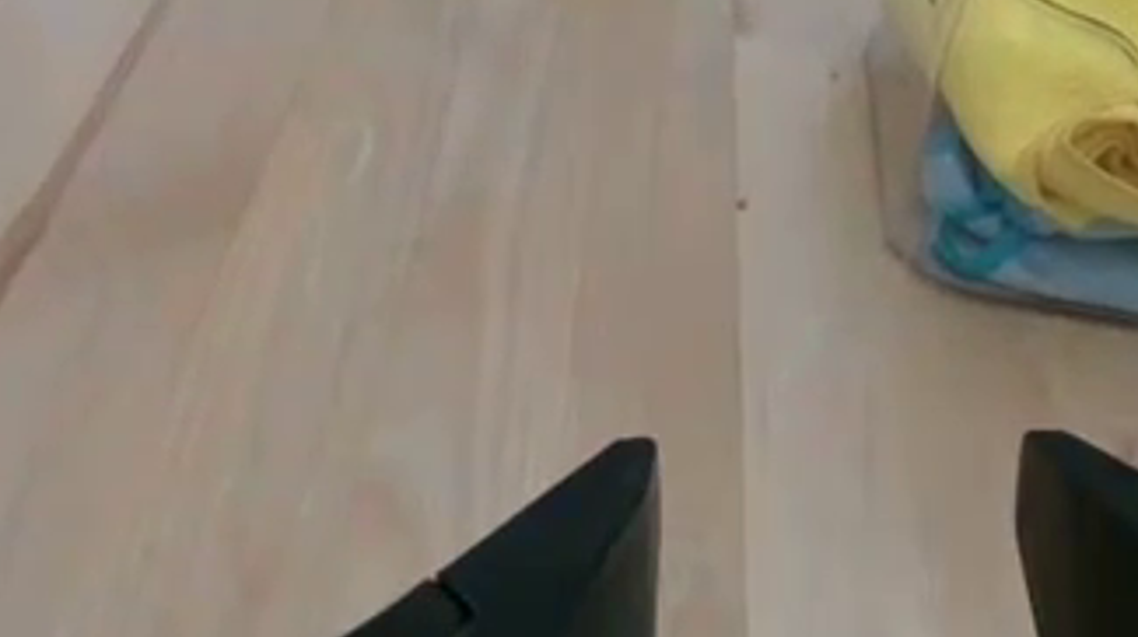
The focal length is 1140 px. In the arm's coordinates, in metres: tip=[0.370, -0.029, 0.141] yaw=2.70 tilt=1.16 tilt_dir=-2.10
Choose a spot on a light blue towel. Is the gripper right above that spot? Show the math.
Light blue towel: pixel (996, 232)
Where the gripper would land: below the image
Offset right in the image ≈ 0.099 m
Offset up in the image ≈ 0.194 m
Image right, in the arm's axes = (cos(yaw), sin(yaw)) = (cos(2.70), sin(2.70)) = (-0.904, 0.427)
Image up, in the arm's axes = (-sin(yaw), cos(yaw)) = (-0.427, -0.904)
Move = offset right × image right + offset up × image up = 0.099 × (-0.904, 0.427) + 0.194 × (-0.427, -0.904) = (-0.172, -0.133) m
Goal = tip + move = (0.370, -0.029) + (-0.172, -0.133) = (0.198, -0.162) m
Length of the move = √((-0.172)² + (-0.133)²) = 0.217 m
Lined up (within 0.02 m)? 0.217 ≥ 0.02, so no
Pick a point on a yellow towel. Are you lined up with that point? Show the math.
Yellow towel: pixel (1087, 89)
Where the gripper would land: below the image
Offset right in the image ≈ 0.102 m
Offset up in the image ≈ 0.192 m
Image right, in the arm's axes = (cos(yaw), sin(yaw)) = (cos(2.70), sin(2.70)) = (-0.904, 0.427)
Image up, in the arm's axes = (-sin(yaw), cos(yaw)) = (-0.427, -0.904)
Move = offset right × image right + offset up × image up = 0.102 × (-0.904, 0.427) + 0.192 × (-0.427, -0.904) = (-0.174, -0.130) m
Goal = tip + move = (0.370, -0.029) + (-0.174, -0.130) = (0.196, -0.159) m
Length of the move = √((-0.174)² + (-0.130)²) = 0.217 m
Lined up (within 0.02 m)? 0.217 ≥ 0.02, so no
